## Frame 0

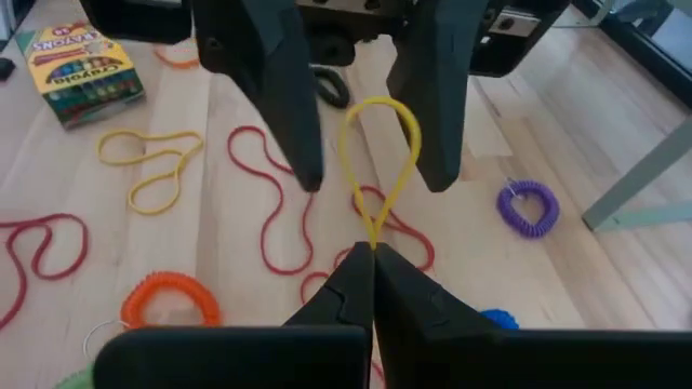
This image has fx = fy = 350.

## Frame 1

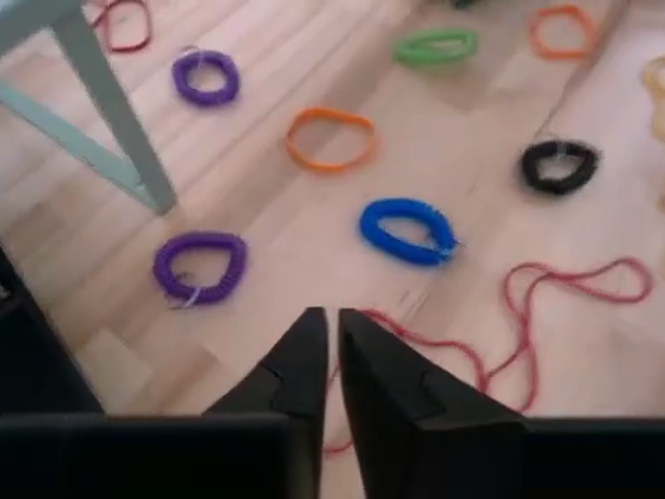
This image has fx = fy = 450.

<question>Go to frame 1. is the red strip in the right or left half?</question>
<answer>Right.</answer>
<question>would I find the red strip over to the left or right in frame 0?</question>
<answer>Left.</answer>
